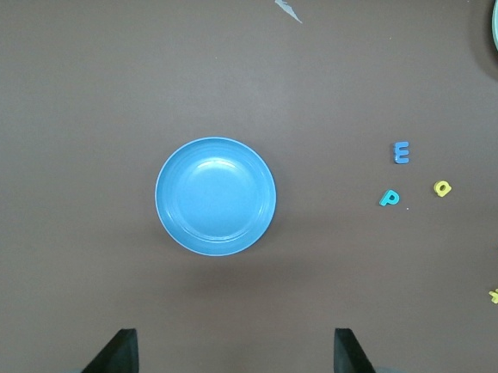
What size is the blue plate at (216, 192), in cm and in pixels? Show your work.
Physical span ≈ 19.7 cm
Edges: (172, 154), (257, 239)
Apparent span = √((257 − 172)² + (239 − 154)²) = 120 px
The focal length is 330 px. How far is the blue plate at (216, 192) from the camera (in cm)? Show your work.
Depth = focal length × physical span ÷ apparent span = 330 × 19.7 ÷ 120 = 54.2 cm
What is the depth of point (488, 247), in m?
0.62
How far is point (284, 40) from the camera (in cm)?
53.2
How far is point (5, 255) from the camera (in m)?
0.57
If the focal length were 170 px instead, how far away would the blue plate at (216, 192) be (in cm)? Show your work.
Depth = focal length × physical span ÷ apparent span = 170 × 19.7 ÷ 120 = 27.9 cm
